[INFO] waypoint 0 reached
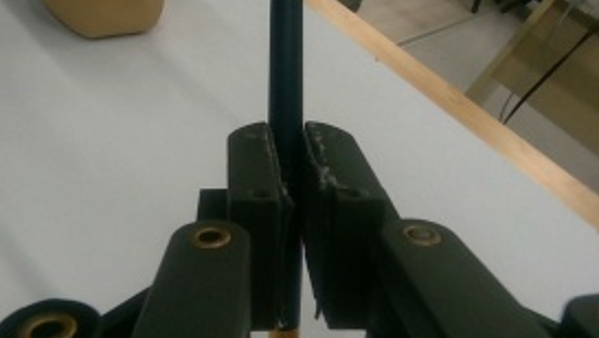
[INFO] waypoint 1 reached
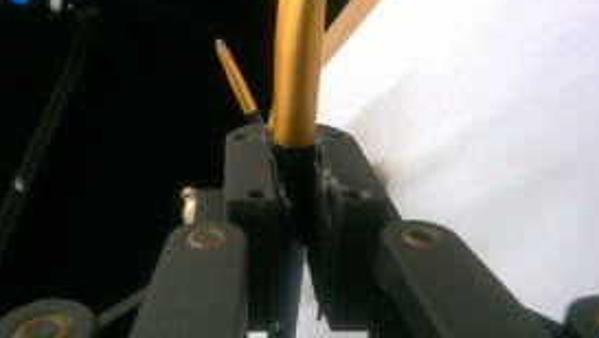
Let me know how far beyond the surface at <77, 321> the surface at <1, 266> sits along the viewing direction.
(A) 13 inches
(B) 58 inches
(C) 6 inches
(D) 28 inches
D
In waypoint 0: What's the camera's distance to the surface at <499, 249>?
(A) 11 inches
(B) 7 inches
A
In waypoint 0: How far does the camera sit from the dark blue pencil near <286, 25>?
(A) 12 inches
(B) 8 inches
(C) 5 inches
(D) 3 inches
D
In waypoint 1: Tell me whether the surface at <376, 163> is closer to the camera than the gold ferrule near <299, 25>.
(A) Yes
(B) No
B
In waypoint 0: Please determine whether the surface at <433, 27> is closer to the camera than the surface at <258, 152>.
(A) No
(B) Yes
A
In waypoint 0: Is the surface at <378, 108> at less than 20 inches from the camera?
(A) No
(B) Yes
B
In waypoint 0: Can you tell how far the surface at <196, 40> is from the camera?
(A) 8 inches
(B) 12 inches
B
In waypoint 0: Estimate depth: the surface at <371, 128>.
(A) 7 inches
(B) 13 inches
B
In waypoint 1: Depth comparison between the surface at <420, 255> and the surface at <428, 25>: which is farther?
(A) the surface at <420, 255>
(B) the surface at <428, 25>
B
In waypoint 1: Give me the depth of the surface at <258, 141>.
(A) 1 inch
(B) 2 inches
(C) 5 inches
C
